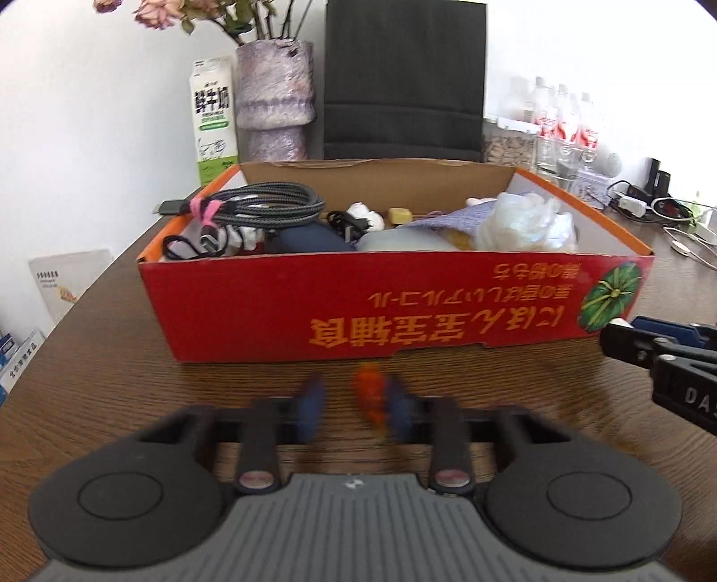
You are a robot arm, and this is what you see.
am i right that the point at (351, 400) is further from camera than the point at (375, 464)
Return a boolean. true
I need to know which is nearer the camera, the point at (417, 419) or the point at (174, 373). the point at (417, 419)
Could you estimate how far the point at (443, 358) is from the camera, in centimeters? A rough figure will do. ~19 cm
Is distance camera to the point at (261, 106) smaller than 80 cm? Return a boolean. true
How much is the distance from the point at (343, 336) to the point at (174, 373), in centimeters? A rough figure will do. ~11 cm
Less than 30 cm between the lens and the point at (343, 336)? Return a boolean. true
